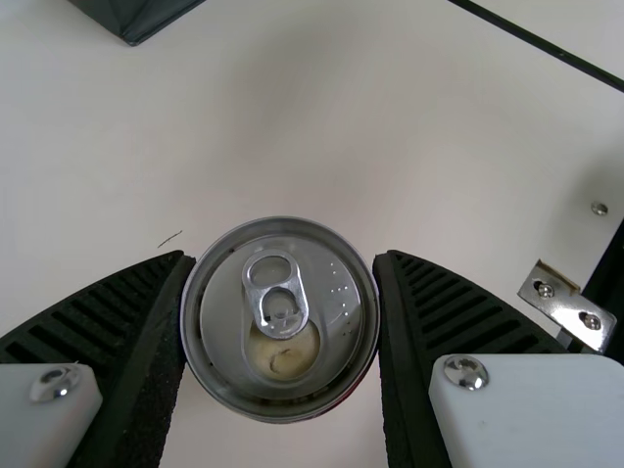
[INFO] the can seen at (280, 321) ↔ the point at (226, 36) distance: 14.8in
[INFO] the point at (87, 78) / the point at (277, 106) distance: 7.4in
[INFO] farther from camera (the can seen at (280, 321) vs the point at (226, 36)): The point at (226, 36)
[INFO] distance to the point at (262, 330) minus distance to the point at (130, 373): 1.0in
